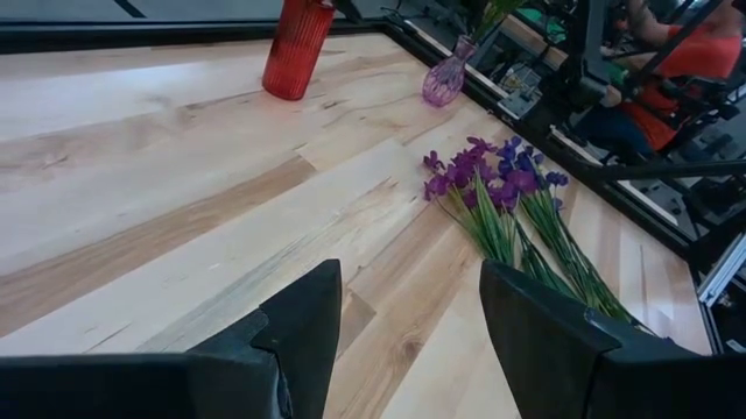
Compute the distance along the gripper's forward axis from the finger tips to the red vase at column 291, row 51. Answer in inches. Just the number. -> 13.5
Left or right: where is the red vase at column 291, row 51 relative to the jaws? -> left
